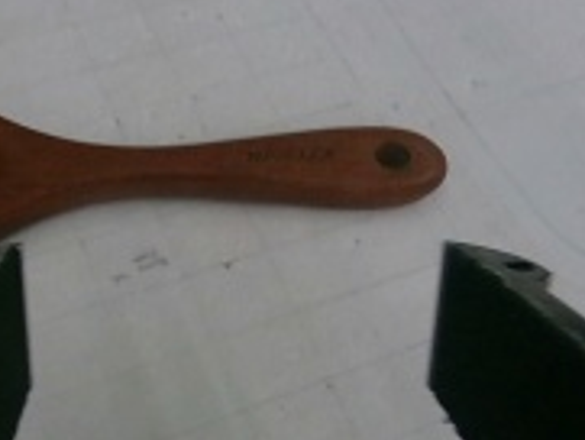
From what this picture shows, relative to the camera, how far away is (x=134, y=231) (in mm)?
188

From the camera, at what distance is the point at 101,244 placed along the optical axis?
18.4 cm

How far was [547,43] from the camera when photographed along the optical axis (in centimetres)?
25.9

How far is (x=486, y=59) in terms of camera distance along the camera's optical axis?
25.0 centimetres

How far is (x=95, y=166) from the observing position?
0.599ft

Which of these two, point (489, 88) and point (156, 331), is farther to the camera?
point (489, 88)

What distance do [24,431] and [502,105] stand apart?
175 millimetres

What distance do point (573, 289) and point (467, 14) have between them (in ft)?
0.345

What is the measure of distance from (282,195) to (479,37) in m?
0.101

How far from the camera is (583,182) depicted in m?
0.229

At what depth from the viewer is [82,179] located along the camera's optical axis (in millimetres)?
180

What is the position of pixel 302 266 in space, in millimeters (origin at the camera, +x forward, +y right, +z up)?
(193, 2, -13)

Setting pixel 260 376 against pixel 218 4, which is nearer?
pixel 260 376

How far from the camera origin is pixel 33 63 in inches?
8.35

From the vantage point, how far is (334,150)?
20.1 cm

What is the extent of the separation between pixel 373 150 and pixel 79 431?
0.360 feet

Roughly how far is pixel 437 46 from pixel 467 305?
164 mm

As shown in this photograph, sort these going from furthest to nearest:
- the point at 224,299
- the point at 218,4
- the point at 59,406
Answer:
the point at 218,4
the point at 224,299
the point at 59,406

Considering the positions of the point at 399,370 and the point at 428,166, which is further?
the point at 428,166

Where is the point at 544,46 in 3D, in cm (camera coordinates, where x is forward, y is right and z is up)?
(25.8, 8.2, 5.7)

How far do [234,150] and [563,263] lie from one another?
9.7cm

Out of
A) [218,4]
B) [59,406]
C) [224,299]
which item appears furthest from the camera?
[218,4]

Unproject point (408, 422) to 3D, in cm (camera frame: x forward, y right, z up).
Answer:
(17.7, 2.8, -4.9)
